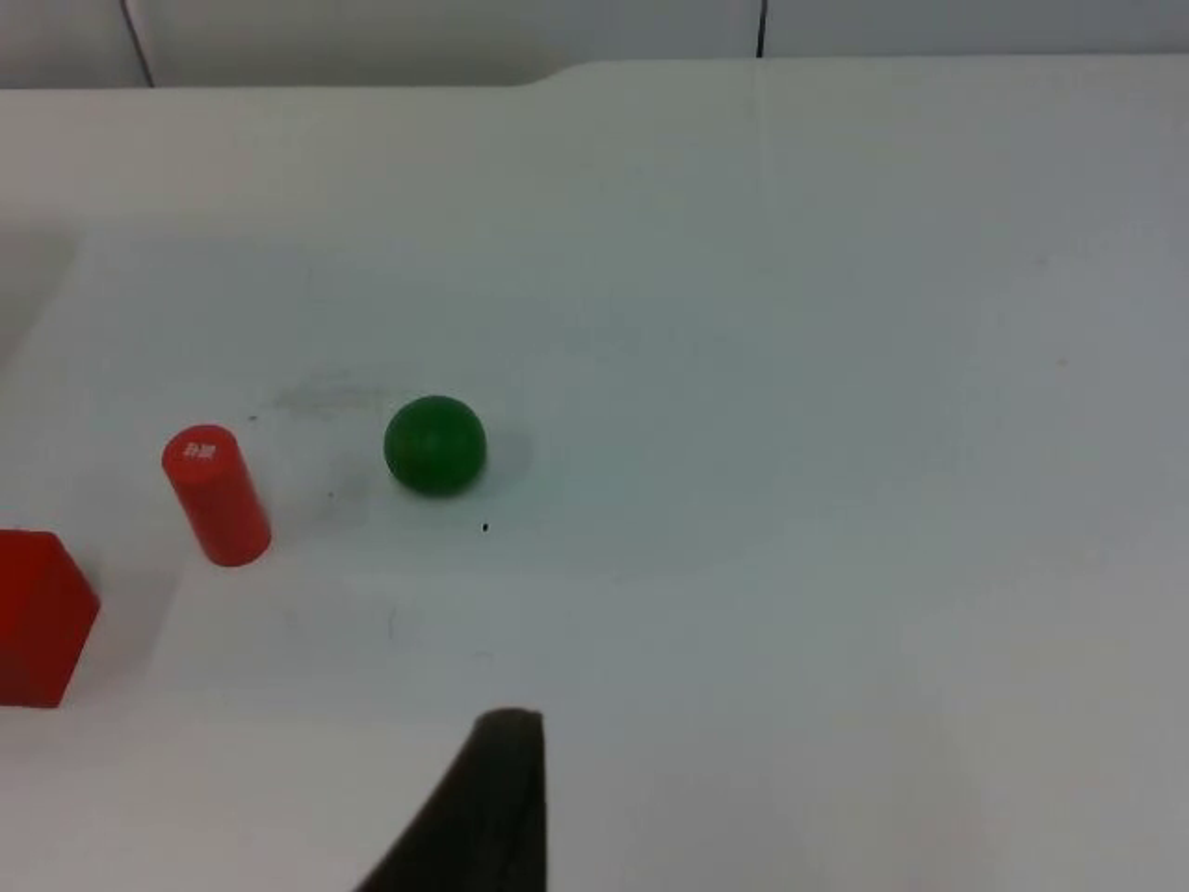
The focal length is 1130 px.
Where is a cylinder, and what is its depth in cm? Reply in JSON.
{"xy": [216, 495], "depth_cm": 43.8}
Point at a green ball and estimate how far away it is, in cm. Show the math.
Location: (437, 445)
Edge pixels: (383, 446), (487, 446)
Size in pixels = 487 - 383 = 104 px
Real size: about 4.4 cm
Depth = focal length * real size / size in pixels = 1130 * 4.4 / 104 = 47.8 cm
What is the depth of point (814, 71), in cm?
71.9
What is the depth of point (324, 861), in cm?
39.2
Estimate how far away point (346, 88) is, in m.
0.710
